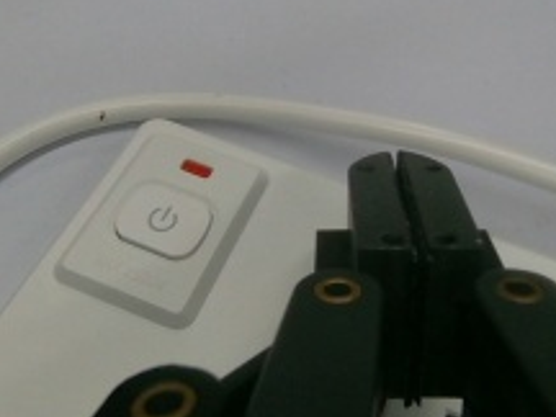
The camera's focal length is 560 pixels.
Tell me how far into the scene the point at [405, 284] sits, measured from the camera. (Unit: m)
0.078
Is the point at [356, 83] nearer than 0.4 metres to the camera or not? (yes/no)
Yes
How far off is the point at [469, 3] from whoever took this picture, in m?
0.191
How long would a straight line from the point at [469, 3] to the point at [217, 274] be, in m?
0.142
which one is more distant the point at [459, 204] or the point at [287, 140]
point at [287, 140]
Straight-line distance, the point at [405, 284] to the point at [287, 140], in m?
0.089
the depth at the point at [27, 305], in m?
0.110
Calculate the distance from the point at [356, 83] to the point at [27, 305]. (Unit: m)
0.110
